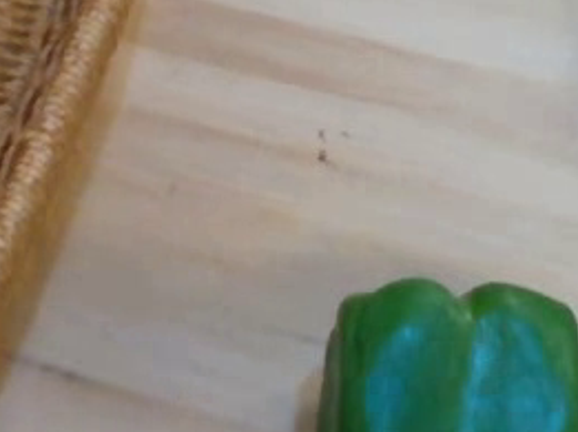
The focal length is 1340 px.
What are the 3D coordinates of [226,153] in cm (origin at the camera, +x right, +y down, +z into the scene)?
(-2.0, -2.0, 42.8)

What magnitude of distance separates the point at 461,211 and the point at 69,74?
13.1cm

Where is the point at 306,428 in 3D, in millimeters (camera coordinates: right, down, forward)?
(5, 61, 381)

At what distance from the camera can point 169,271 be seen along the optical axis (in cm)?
40.8

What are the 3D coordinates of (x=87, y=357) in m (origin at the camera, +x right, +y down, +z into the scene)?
(-0.060, 0.042, 0.395)

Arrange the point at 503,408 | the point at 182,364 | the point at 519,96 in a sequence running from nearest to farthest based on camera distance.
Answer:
the point at 503,408 → the point at 182,364 → the point at 519,96

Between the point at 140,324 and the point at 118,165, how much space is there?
0.06 metres

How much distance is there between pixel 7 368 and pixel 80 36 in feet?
0.34

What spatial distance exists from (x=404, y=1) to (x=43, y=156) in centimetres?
16.1

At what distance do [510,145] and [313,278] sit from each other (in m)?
0.08

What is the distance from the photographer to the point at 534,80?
1.433 feet

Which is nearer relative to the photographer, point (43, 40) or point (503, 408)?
point (503, 408)

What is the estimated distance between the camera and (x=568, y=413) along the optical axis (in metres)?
0.34

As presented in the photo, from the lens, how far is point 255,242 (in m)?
0.41

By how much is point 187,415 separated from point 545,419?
0.352ft

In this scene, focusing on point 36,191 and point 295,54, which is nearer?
point 36,191

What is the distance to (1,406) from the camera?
1.273 ft

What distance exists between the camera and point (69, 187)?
16.69 inches

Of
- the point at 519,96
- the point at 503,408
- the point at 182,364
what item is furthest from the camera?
the point at 519,96

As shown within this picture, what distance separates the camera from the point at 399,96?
43.6 centimetres

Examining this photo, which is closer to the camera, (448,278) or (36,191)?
(36,191)

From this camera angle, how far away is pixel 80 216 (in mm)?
419

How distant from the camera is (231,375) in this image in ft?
1.28
